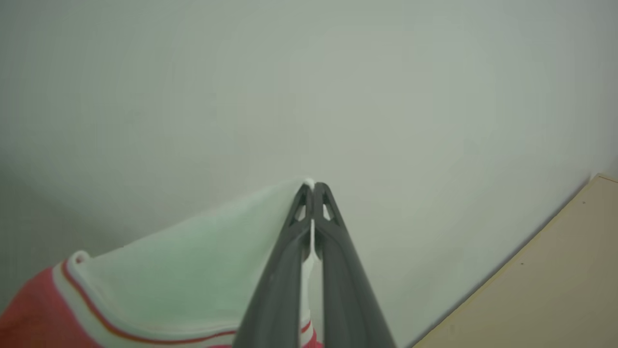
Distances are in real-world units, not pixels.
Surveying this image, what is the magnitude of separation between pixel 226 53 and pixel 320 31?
0.674ft

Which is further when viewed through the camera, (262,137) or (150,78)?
(262,137)

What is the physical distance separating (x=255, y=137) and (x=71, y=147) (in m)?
0.357

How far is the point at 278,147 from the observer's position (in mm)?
588

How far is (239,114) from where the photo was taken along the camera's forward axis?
531 millimetres

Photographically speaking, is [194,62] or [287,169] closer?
[194,62]

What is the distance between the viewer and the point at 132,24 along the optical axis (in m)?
0.404

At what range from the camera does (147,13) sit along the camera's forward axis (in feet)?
1.336

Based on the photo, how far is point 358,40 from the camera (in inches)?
20.04

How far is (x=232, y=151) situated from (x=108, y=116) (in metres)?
0.245

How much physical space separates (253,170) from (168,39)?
0.317 metres

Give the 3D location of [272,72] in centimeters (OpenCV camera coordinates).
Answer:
(-8.5, -24.7, 51.5)

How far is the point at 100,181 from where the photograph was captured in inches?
18.27

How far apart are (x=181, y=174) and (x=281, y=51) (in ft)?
1.160

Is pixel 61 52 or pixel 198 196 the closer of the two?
pixel 61 52

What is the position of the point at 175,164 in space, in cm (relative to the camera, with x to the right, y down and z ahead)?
(-30.1, -4.4, 51.4)

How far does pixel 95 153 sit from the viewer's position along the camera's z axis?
17.50 inches

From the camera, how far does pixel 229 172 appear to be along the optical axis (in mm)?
570

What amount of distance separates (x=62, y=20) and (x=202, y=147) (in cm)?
31.3

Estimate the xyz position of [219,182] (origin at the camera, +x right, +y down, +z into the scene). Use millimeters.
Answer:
(-221, -2, 570)

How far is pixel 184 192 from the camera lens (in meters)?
0.544
